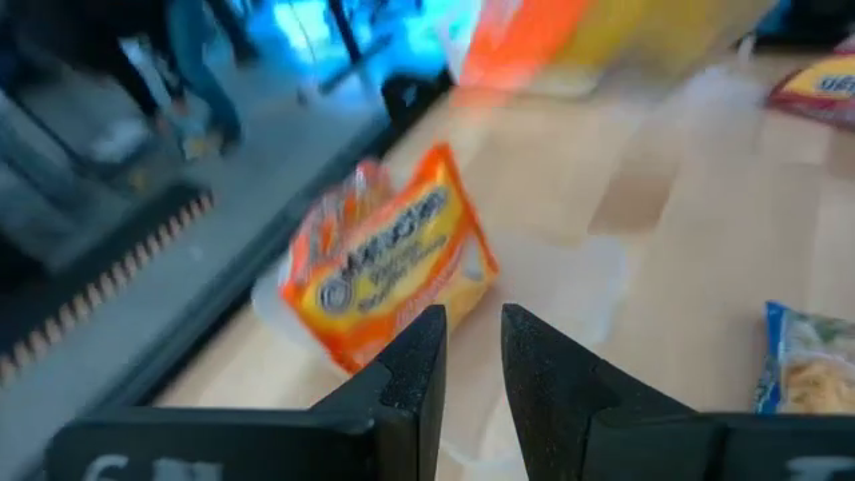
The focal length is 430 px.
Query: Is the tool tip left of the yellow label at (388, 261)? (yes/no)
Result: no
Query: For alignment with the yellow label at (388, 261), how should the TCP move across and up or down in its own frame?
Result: left: 3.6 cm; down: 3.9 cm
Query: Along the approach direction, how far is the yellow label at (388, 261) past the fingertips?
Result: about 13.7 cm
